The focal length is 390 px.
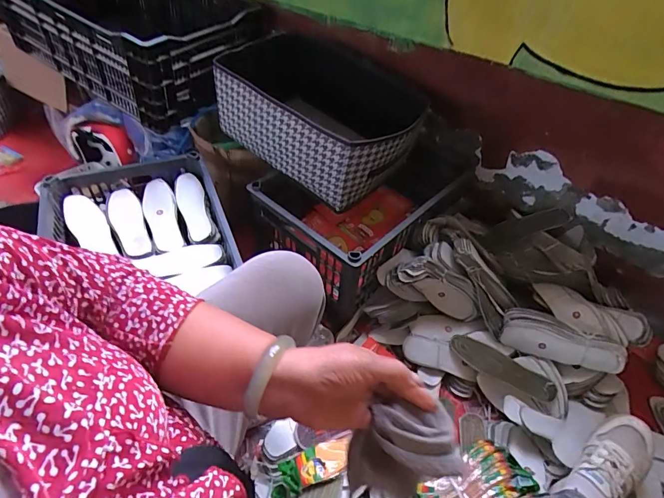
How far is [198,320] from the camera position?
0.35m

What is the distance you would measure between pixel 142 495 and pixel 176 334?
0.427 feet

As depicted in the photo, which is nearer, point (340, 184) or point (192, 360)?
point (192, 360)

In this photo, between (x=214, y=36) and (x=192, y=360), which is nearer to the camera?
(x=192, y=360)

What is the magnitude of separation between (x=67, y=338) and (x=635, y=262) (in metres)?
1.20

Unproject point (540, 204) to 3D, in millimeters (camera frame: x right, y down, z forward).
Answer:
(552, -117, 1037)

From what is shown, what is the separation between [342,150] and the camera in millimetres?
761

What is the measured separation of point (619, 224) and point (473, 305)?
1.382ft

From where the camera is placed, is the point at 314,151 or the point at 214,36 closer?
the point at 314,151

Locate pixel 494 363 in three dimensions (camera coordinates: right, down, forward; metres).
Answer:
(0.355, 0.250, 0.856)

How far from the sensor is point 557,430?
2.568ft

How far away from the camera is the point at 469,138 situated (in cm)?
102.9

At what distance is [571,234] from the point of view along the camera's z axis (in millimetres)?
1022

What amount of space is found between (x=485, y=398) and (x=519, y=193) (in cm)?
53.9

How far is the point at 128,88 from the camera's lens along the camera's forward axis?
1027mm

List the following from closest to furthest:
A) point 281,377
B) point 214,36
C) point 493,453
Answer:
point 281,377
point 493,453
point 214,36

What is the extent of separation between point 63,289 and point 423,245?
76.0 cm

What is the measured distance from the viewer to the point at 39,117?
1.50 m

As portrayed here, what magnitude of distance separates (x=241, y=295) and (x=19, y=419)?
318 millimetres

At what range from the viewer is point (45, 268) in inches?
11.28

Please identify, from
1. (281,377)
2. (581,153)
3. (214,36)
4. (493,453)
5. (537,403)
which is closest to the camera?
(281,377)

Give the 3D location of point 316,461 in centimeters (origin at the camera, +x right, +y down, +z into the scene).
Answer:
(-2.7, 38.2, 70.2)

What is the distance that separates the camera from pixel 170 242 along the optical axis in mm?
879
